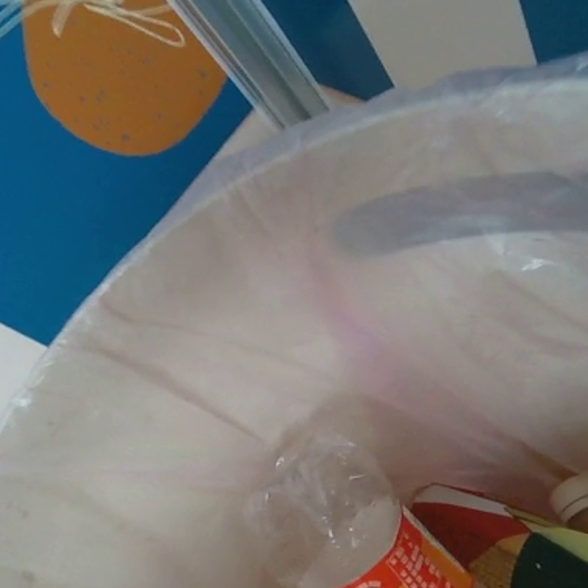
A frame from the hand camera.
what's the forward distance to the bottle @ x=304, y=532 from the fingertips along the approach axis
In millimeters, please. Looks like 111 mm.
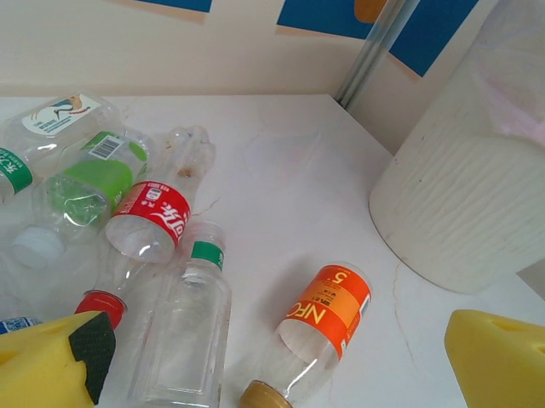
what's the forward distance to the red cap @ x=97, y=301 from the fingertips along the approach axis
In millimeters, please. Looks like 109 mm.
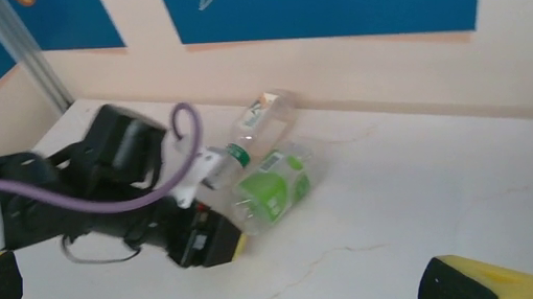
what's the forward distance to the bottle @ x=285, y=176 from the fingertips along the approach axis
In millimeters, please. Looks like 353 mm.
